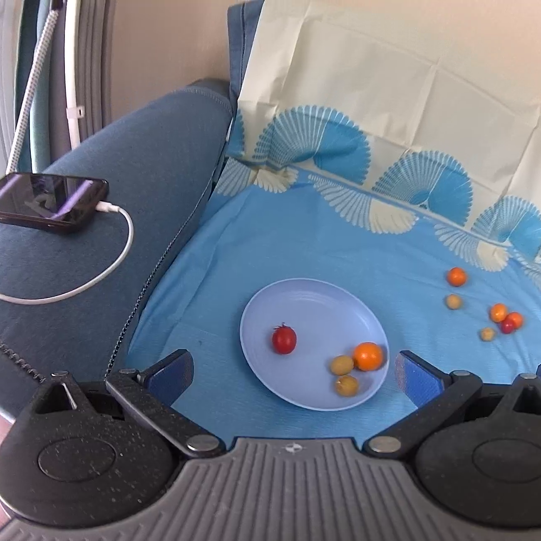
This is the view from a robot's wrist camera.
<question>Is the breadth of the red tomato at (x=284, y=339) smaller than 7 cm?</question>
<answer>Yes</answer>
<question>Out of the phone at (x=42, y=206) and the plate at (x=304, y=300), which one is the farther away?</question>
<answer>The plate</answer>
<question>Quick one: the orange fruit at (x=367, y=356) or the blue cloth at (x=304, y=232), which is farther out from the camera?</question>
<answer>The blue cloth</answer>
